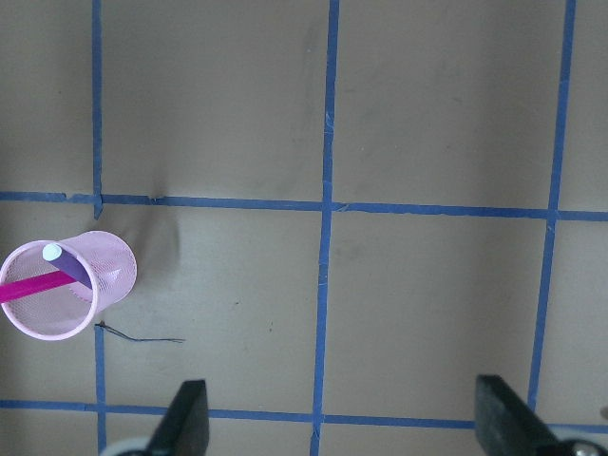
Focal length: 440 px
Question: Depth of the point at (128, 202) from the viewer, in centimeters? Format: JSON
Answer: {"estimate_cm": 47.6}

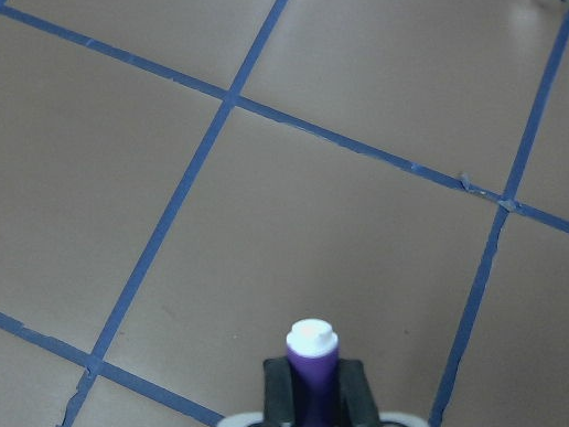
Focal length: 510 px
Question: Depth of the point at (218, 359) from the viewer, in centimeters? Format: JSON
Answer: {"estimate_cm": 37.8}

